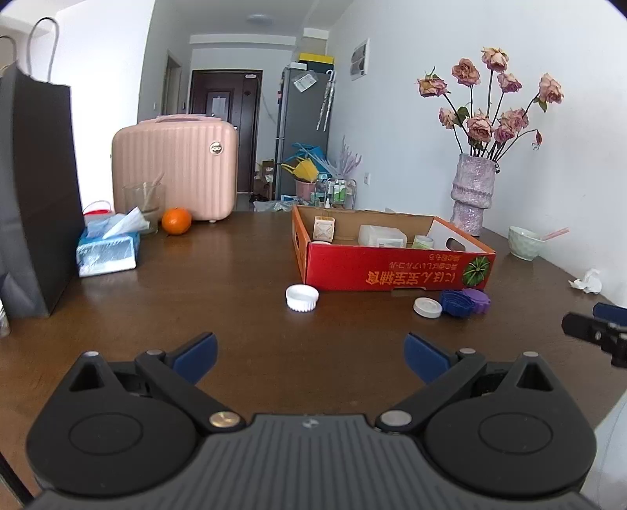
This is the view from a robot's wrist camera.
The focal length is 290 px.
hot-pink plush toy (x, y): not in view
the bowl distance from viewpoint: 622 millimetres
pixel x=238, y=115 / pixel x=197, y=49 distance: 1425 millimetres
blue cap (x, y): x=457, y=302
